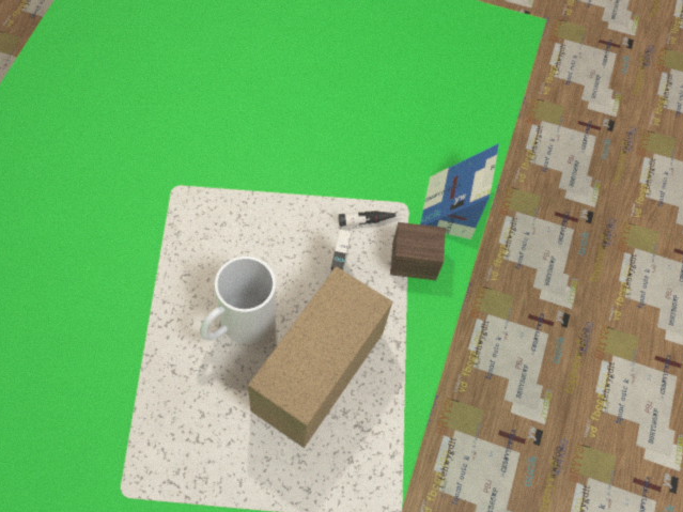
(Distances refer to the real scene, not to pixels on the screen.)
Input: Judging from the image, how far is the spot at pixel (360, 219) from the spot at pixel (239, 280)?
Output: 200 millimetres
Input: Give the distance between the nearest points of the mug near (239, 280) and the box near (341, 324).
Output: 40 millimetres
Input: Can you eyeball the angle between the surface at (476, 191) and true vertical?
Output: 33 deg
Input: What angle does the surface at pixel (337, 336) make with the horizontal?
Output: 0 deg
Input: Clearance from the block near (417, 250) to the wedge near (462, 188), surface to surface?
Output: 26 millimetres
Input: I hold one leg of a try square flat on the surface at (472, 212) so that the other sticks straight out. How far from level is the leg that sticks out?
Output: 0 deg
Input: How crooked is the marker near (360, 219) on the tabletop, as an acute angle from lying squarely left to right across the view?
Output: 8 deg
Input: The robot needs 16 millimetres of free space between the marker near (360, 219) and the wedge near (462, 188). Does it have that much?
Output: Yes
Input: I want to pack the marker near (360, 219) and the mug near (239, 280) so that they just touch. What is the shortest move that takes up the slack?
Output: 149 millimetres
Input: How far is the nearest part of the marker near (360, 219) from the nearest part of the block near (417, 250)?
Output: 32 millimetres
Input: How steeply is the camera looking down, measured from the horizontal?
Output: 63 deg
